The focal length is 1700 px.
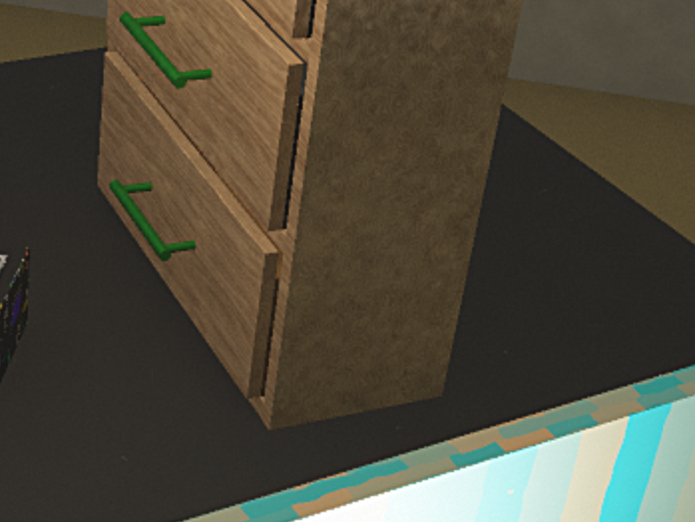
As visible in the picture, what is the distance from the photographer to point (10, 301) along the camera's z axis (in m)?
1.37

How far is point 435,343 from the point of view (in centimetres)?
141.2

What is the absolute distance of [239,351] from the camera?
54.30 inches

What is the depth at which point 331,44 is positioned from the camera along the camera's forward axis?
120.2cm

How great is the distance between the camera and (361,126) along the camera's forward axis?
4.112 feet

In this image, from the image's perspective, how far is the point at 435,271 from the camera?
1.37 meters

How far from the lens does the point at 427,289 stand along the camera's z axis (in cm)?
137.4

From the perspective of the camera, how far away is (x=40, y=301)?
1.49m

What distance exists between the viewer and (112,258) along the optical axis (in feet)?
5.13
